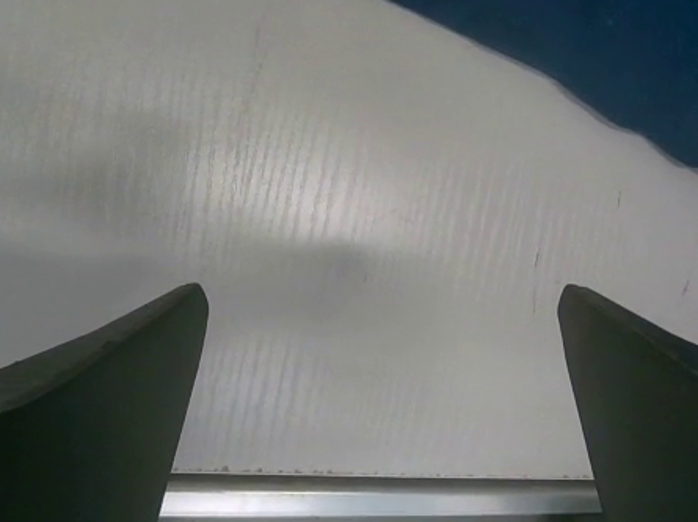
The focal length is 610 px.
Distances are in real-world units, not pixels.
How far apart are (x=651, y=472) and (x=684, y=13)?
21.5 centimetres

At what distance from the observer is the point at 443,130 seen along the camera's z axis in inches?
8.64

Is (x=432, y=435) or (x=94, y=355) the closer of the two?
(x=94, y=355)

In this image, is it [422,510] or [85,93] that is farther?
[422,510]

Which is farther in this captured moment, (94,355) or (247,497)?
(247,497)

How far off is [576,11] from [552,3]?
1.0 centimetres

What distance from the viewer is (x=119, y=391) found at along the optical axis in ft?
0.357

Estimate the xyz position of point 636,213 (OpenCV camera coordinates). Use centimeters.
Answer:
(12.2, -2.0, 25.1)

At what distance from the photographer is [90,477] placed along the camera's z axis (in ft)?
0.325

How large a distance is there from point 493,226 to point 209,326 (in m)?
0.110

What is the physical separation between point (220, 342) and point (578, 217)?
0.147 meters

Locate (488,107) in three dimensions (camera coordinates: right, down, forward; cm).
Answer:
(5.2, -5.8, 22.4)

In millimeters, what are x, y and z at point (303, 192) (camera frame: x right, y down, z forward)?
(-15, -23, 206)

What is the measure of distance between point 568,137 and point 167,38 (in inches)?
6.00

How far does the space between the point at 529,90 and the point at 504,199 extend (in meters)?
0.043

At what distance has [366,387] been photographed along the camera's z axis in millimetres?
222

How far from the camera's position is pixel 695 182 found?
0.260 m

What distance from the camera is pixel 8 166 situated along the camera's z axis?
0.585 ft

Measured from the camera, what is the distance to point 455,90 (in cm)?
21.9

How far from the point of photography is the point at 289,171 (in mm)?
204

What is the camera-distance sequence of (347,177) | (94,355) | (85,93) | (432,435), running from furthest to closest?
(432,435) → (347,177) → (85,93) → (94,355)

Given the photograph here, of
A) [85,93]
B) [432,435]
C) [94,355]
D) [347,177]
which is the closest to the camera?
[94,355]

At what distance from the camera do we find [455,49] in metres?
0.217
